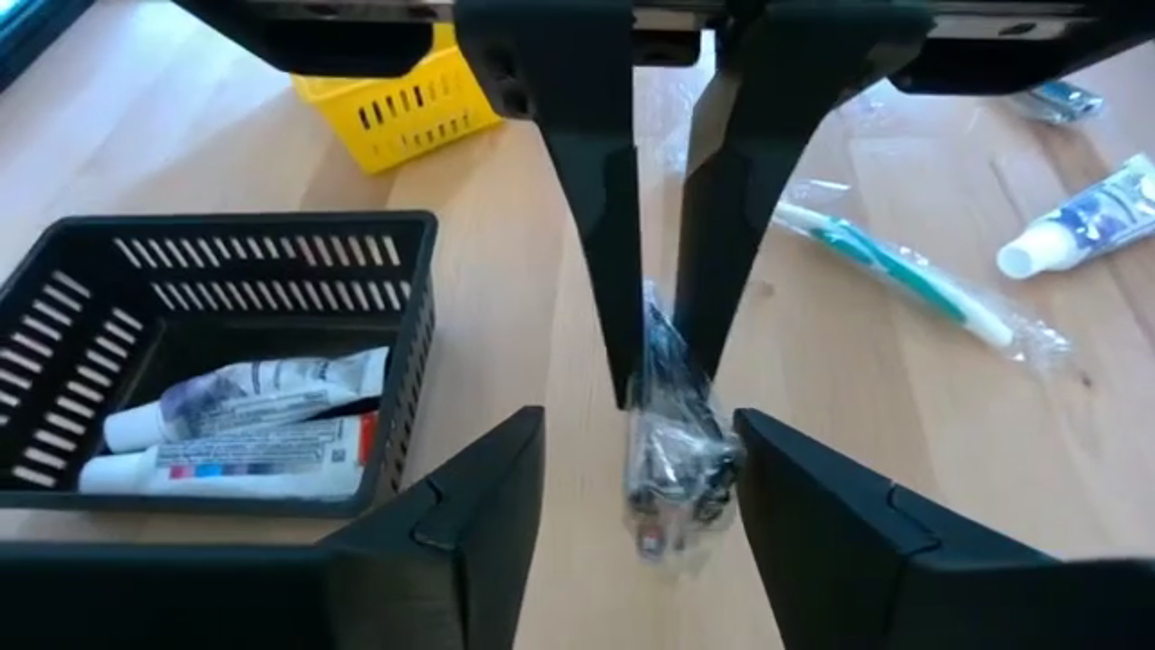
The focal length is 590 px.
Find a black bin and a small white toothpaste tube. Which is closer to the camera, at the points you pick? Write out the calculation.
Black bin: pixel (150, 298), depth ≈ 24.9 cm
Small white toothpaste tube: pixel (249, 396), depth ≈ 21.5 cm
Depths: 21.5 < 24.9
Answer: small white toothpaste tube
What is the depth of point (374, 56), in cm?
14.0
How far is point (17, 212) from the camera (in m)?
0.313
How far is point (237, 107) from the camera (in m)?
0.354
